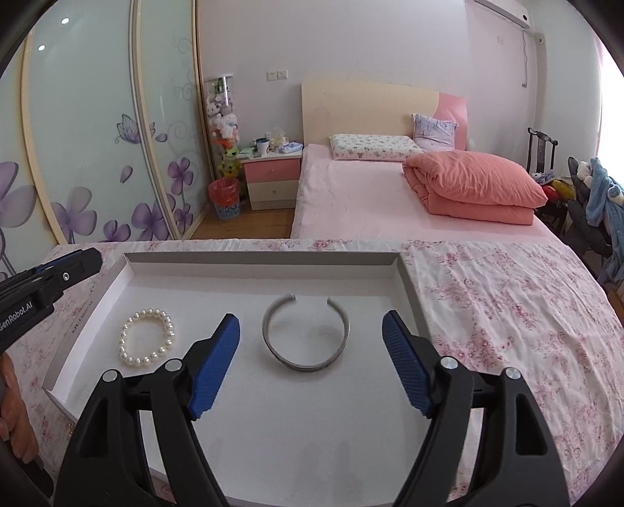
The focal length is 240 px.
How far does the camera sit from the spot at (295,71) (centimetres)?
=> 156.4 cm
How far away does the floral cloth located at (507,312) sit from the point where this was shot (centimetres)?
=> 18.6 cm
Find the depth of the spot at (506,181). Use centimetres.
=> 79.1 cm
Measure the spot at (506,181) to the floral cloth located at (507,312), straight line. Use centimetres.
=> 98.8 cm
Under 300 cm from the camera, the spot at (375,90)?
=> Yes
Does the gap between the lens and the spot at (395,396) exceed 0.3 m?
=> No
